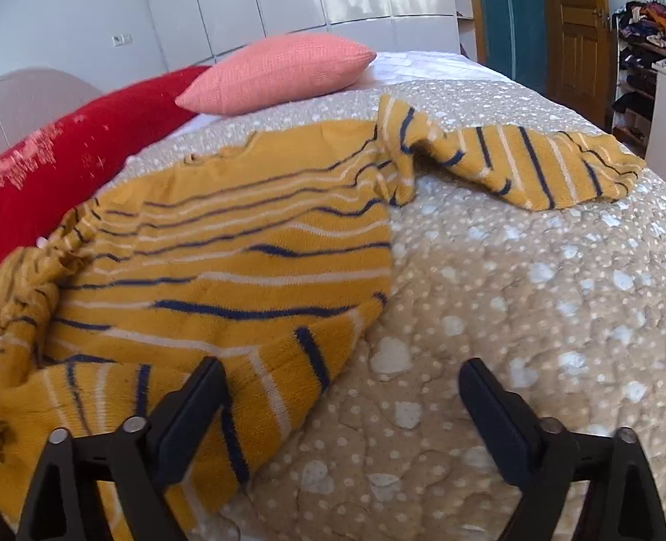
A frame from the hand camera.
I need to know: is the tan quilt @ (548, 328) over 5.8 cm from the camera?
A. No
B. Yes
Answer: B. Yes
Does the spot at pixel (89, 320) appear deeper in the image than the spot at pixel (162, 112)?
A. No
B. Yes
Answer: A. No
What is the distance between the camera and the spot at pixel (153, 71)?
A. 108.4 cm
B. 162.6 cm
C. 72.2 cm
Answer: B. 162.6 cm
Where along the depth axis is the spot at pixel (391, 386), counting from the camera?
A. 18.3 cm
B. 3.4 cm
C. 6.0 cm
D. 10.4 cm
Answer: D. 10.4 cm
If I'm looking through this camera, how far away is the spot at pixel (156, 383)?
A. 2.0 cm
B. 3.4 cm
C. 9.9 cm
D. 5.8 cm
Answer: C. 9.9 cm
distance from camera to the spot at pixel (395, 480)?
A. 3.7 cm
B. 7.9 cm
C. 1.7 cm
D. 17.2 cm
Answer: B. 7.9 cm
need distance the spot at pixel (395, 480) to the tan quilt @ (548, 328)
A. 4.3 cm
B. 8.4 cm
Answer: B. 8.4 cm
